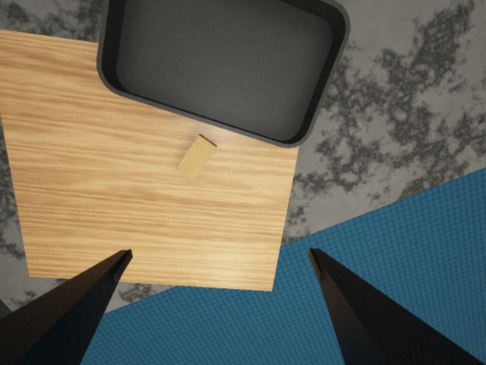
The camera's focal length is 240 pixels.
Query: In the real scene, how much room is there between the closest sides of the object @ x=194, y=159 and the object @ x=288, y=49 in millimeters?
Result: 20 mm
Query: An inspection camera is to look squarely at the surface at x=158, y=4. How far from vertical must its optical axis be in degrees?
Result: 0°
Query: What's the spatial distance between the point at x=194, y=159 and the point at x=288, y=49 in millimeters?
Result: 191 mm
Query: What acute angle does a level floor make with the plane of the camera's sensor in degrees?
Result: 18°
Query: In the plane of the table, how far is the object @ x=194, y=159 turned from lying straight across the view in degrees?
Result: 54°
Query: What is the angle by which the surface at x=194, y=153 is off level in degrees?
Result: 0°
